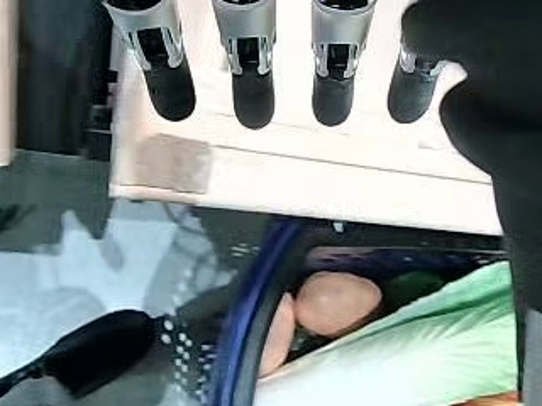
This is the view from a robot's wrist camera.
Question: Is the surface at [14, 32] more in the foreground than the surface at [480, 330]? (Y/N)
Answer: Y

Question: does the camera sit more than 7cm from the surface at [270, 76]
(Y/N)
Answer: Y

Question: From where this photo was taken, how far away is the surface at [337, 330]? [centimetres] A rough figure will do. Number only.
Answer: 49

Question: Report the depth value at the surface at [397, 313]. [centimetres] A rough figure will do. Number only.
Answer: 46

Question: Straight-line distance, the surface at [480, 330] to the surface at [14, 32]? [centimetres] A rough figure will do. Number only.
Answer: 38

